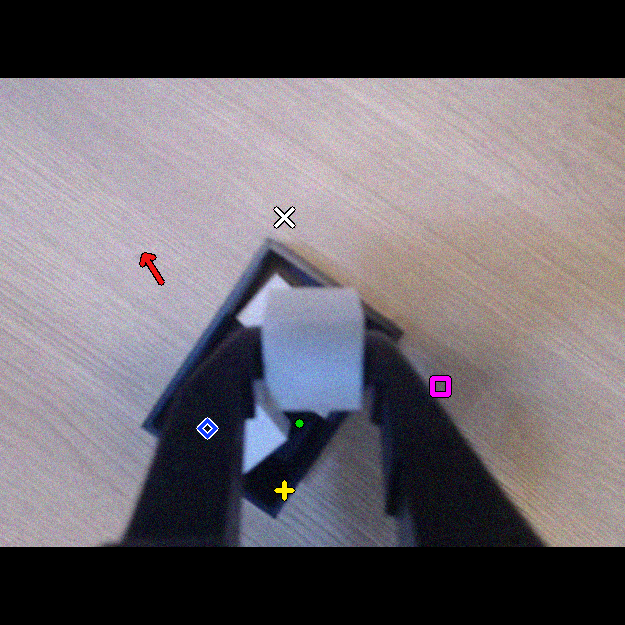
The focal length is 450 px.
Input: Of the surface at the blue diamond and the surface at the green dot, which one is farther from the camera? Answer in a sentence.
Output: Checking the surface at the green dot against the surface at the blue diamond, the farther from the camera turns out to be the surface at the green dot.
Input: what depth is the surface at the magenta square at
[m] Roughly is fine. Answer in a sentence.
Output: The surface at the magenta square lies at roughly 0.17 metres from the camera.
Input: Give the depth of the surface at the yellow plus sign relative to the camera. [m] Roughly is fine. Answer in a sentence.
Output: The camera sees the surface at the yellow plus sign at a depth of 0.16 metres.
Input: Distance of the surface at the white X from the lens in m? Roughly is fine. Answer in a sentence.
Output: The distance between the lens and the surface at the white X is 0.17 metres.
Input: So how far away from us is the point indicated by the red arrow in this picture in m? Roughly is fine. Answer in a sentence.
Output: The range from the camera to the point indicated by the red arrow is 0.18 metres.
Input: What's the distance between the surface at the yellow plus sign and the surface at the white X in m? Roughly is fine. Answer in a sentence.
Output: The Euclidean distance from the surface at the yellow plus sign to the surface at the white X measures 0.11 metres.
